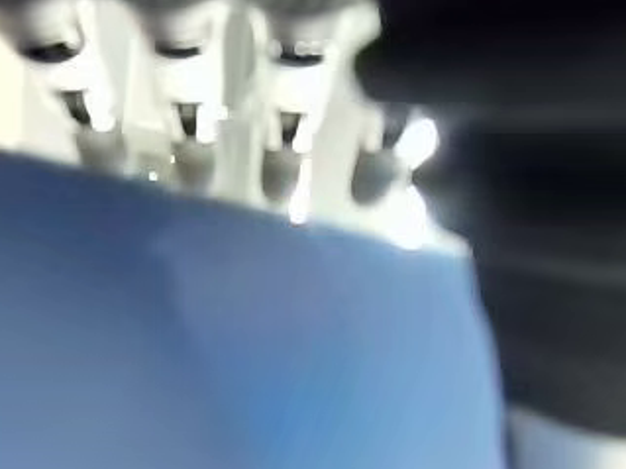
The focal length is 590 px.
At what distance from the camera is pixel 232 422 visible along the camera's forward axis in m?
0.112

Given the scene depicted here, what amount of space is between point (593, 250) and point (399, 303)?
2.25 inches

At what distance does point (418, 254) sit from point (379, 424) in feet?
0.137

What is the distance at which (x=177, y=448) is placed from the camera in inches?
4.13

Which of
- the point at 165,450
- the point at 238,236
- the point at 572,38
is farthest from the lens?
the point at 238,236

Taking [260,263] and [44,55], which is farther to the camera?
[44,55]

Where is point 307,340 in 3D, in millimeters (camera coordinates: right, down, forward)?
(-1, 23, 127)

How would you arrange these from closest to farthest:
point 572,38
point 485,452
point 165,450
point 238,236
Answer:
point 572,38 < point 165,450 < point 238,236 < point 485,452

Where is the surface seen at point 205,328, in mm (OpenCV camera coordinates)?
(-22, 19, 117)

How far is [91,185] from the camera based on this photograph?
0.116 meters

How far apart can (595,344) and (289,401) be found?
58 mm

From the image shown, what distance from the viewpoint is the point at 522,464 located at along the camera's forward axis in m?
0.097

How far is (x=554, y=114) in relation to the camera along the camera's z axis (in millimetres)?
73

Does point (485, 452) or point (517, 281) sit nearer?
point (517, 281)

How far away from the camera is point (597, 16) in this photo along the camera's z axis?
7.9cm

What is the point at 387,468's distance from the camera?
13.2cm

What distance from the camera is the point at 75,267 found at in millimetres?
111

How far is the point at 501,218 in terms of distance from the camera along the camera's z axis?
0.081m

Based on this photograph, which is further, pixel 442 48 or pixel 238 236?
pixel 238 236

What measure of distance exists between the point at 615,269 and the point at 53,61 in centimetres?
13.8

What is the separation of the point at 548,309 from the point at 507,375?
0.013 metres

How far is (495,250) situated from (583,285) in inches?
0.61

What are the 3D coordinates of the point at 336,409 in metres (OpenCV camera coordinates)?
(0.005, 0.038, 0.127)
